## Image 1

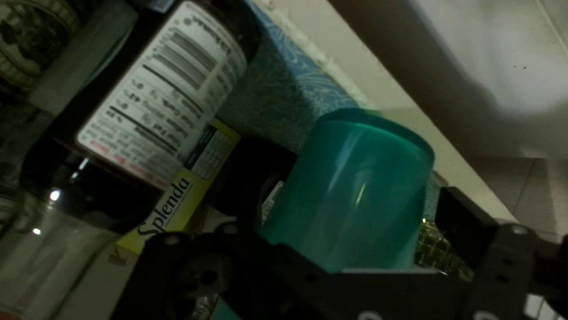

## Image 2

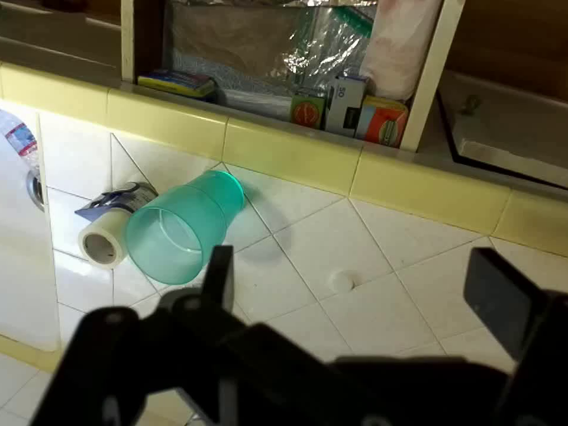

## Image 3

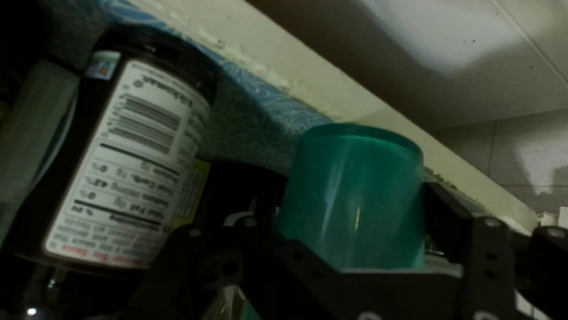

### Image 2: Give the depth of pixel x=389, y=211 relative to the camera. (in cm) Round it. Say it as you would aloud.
Forty-nine centimetres

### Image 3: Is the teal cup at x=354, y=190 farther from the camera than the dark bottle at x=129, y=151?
Yes

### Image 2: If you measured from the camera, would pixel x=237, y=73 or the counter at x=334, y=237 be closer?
The counter at x=334, y=237

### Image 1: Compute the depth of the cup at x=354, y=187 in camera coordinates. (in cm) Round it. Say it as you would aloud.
Fourteen centimetres

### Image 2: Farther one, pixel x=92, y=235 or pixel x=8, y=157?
Pixel x=8, y=157

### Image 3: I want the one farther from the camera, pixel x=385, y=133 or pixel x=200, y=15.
Pixel x=385, y=133

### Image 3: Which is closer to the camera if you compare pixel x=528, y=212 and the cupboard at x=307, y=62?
The cupboard at x=307, y=62

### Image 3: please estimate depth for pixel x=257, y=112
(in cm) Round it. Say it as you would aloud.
Sixteen centimetres

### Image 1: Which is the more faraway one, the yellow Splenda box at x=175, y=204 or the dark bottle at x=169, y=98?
The yellow Splenda box

